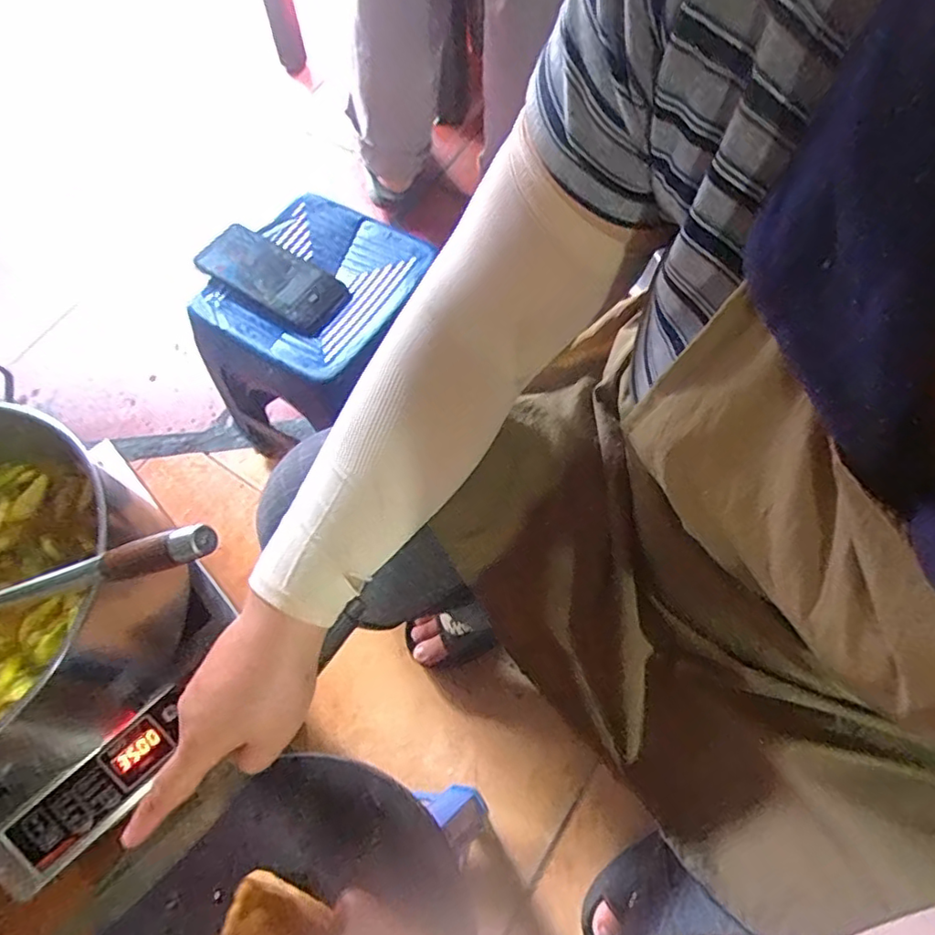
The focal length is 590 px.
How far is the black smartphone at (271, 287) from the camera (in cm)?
65.8
